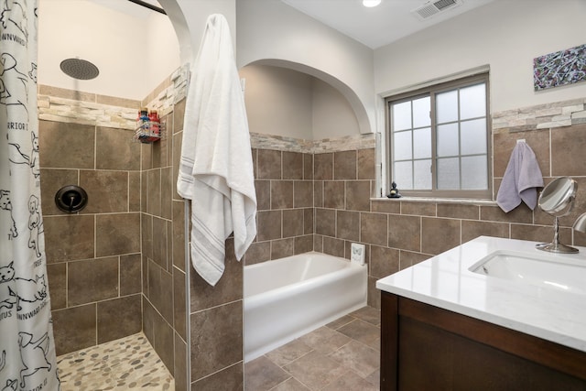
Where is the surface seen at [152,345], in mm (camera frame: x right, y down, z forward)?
(-1063, 1135, 2111)

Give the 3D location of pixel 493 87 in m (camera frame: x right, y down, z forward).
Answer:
(1.50, -0.81, 2.09)

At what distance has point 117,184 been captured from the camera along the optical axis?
7.23ft

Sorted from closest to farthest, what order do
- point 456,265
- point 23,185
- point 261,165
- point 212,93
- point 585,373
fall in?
point 585,373, point 23,185, point 456,265, point 212,93, point 261,165

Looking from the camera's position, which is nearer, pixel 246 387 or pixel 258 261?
pixel 246 387

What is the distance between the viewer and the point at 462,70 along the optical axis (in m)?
2.26

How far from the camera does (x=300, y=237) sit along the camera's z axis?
325cm

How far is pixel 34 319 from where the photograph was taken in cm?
93

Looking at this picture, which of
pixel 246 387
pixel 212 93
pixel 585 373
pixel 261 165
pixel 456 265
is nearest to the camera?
pixel 585 373

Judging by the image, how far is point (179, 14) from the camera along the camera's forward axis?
1410 millimetres

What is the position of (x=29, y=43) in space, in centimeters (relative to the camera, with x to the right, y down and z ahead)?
(-91, -53, 96)

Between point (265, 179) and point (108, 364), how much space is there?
194cm

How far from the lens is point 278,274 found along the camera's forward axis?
300 centimetres

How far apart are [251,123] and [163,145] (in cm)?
121

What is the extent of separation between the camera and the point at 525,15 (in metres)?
1.95

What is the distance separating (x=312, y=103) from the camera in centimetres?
339

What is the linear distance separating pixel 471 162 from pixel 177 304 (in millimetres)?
2468

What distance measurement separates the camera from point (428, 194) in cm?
261

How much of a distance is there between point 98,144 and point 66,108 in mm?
300

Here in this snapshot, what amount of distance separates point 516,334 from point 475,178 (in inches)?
79.2

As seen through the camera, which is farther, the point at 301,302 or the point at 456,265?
the point at 301,302

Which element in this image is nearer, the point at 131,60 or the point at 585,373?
the point at 585,373

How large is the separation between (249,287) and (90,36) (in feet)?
8.07
